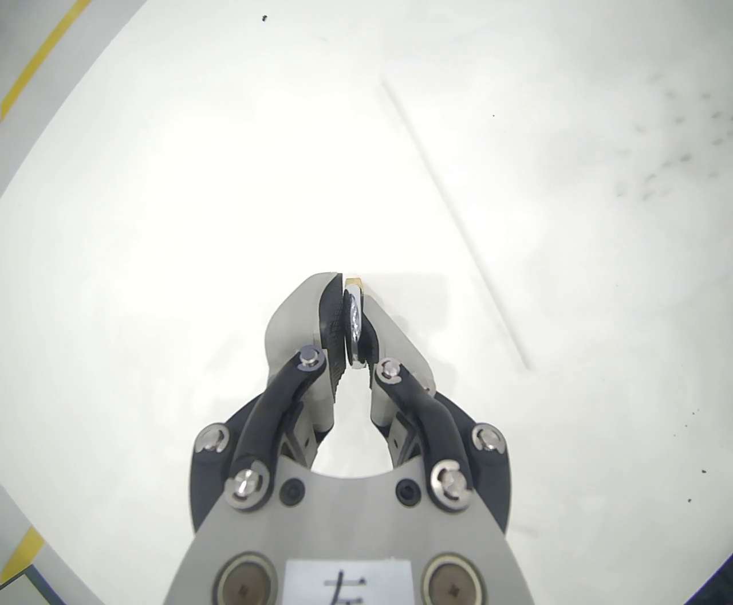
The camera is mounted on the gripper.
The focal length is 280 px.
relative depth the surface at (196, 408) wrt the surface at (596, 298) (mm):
24
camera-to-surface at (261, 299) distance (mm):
169
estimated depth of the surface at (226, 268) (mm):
170
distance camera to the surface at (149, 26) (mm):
170
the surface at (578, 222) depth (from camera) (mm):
151
